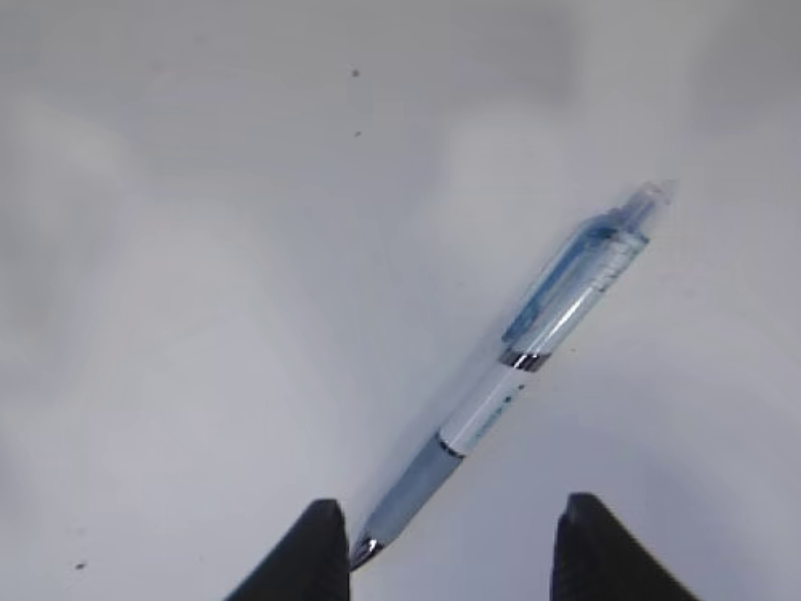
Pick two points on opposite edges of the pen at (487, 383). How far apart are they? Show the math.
True span ≈ 13.9 cm
Edge pixels: (364, 528), (657, 184)
Span in the image = √((657 − 364)² + (528 − 184)²) = 452 px
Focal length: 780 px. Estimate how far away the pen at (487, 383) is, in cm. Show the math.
Distance from the camera = focal length × true span / span in the image = 780 × 13.9 / 452 = 24.0 cm
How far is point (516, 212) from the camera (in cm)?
22.6
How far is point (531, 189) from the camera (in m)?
0.22
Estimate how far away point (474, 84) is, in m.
0.22
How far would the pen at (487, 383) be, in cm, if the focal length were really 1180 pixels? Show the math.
Distance from the camera = focal length × true span / span in the image = 1180 × 13.9 / 452 = 36.3 cm
